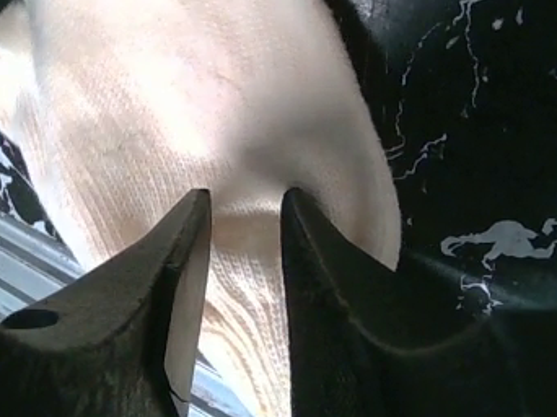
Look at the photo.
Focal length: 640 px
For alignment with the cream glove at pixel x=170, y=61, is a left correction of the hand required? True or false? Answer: True.
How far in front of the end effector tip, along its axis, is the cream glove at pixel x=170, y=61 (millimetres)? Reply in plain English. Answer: 23 millimeters.
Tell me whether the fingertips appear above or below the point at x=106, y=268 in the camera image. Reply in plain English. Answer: In the camera image, the fingertips are above the point at x=106, y=268.
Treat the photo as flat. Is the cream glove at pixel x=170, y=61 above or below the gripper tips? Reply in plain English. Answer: The cream glove at pixel x=170, y=61 appears above the gripper tips in the photo.
